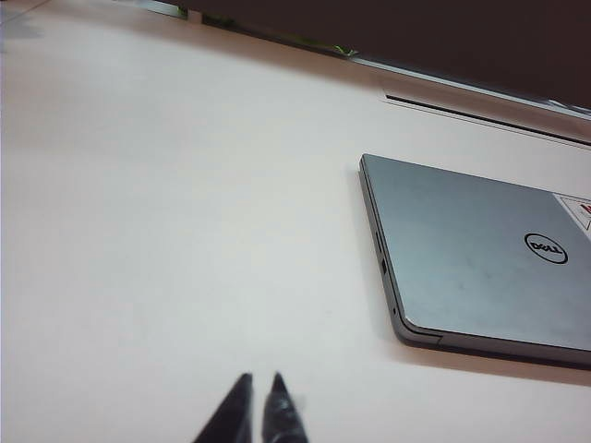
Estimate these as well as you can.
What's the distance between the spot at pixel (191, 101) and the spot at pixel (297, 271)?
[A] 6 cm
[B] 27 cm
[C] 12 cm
[B]
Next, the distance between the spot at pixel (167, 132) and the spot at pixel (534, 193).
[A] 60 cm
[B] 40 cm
[B]
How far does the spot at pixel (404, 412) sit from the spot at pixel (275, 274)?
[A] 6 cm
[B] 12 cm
[B]
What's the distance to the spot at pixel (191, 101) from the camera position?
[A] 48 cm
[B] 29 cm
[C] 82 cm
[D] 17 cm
[A]
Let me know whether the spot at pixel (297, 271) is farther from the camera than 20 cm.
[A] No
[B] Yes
[B]
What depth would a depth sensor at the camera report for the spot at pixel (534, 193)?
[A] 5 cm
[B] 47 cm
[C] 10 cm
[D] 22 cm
[B]
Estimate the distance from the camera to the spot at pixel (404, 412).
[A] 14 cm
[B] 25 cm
[B]
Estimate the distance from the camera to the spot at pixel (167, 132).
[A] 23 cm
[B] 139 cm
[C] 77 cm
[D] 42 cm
[D]
